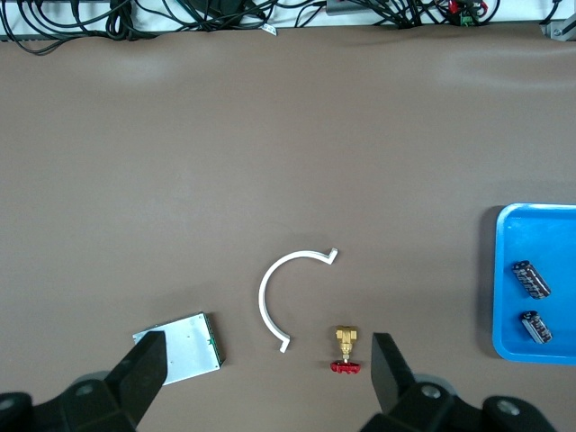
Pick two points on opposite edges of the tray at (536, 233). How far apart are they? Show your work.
Physical size ~ 26.1 cm
Opposite edges: (534, 203), (534, 362)
Size in pixels = 362 - 203 = 159 px
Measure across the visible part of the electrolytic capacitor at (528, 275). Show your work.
Physical size ~ 6.8 cm
Opposite edges: (518, 262), (544, 297)
Size in pixels = sqrt((544 - 518)**2 + (297 - 262)**2) = 44 px
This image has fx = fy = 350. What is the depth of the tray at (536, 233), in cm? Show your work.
Distance = focal length * physical size / size in pixels = 350 * 26.1 / 159 = 57.5 cm
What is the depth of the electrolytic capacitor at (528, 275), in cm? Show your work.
Distance = focal length * physical size / size in pixels = 350 * 6.8 / 44 = 54.1 cm
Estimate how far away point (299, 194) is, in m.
0.625
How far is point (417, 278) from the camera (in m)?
0.612
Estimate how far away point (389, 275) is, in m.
0.614
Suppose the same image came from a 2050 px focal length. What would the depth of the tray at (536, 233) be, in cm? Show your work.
Distance = focal length * physical size / size in pixels = 2050 * 26.1 / 159 = 336.5 cm
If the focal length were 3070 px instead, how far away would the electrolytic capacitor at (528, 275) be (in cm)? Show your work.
Distance = focal length * physical size / size in pixels = 3070 * 6.8 / 44 = 474.5 cm
